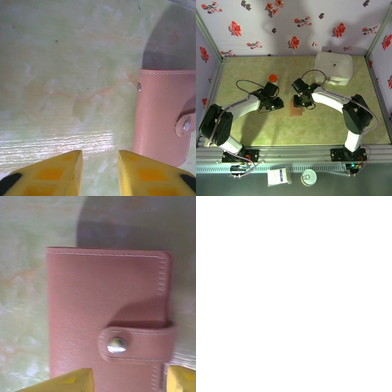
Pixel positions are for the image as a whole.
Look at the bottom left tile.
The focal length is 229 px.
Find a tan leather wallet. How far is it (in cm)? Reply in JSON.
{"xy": [107, 300], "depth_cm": 12.9}
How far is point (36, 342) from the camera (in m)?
0.172
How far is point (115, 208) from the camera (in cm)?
14.1
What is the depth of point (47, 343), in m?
0.170
